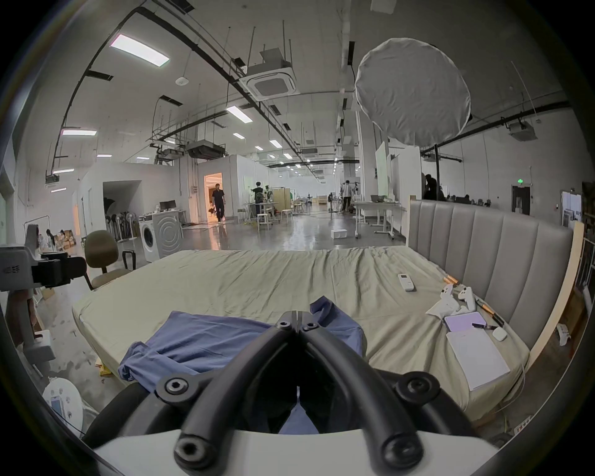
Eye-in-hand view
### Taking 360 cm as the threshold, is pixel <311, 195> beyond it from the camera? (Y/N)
Y.

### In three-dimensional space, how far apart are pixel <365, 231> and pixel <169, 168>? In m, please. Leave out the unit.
8.363

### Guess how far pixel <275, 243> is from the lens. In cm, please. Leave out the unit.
356.2

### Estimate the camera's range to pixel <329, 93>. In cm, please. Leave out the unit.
523.7

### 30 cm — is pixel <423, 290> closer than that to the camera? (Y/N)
N.

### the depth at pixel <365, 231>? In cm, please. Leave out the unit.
398.3

